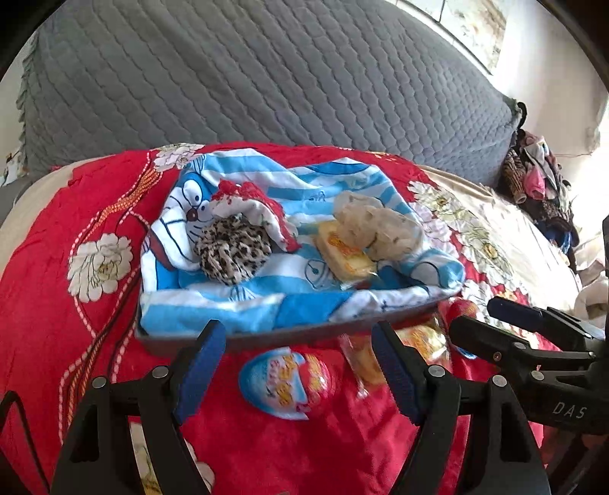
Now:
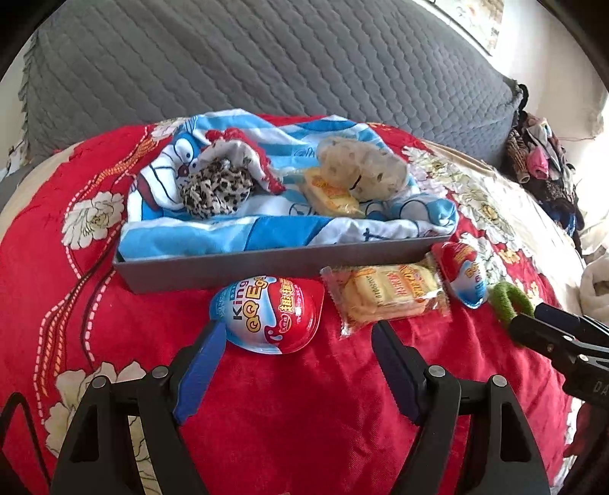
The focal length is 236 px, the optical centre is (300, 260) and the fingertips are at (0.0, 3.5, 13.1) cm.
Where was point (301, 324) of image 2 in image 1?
[327, 397]
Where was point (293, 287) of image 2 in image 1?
[319, 365]
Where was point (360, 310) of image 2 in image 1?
[375, 375]
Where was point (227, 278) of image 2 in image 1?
[252, 349]
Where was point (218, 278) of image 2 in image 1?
[244, 349]
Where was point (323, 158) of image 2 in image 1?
[342, 220]
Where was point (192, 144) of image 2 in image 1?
[200, 185]
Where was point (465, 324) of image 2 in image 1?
[464, 373]
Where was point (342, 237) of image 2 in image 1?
[362, 310]
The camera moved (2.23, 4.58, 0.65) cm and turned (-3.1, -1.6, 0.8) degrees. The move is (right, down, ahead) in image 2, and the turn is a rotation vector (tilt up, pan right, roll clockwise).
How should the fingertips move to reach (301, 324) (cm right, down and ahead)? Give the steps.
Same point in image 1: (327, 397)
Lens distortion: too large to triangulate
Estimated depth ≈ 13.6 cm
Right of the camera = (x − centre x) × depth / focal length = (301 − 300) × 13.6 / 236 = 0.1 cm
Down from the camera = (y − centre y) × depth / focal length = (324 − 260) × 13.6 / 236 = 3.7 cm
From the fingertips = (right, down, depth) − fingertips = (0.1, 3.7, 13.6) − (0.0, 3.5, 13.1) = (0.1, 0.2, 0.5) cm
If I closed now, would that point be between the fingertips? yes
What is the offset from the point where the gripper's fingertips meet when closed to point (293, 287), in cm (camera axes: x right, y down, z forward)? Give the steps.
Same point in image 1: (319, 365)
Lens distortion: too large to triangulate
Estimated depth ≈ 14.4 cm
Right of the camera = (x − centre x) × depth / focal length = (293 − 300) × 14.4 / 236 = -0.4 cm
Down from the camera = (y − centre y) × depth / focal length = (287 − 260) × 14.4 / 236 = 1.6 cm
From the fingertips = (right, down, depth) − fingertips = (-0.4, 1.6, 14.4) − (0.0, 3.5, 13.1) = (-0.4, -1.9, 1.3) cm
If I closed now, would that point be between the fingertips? no
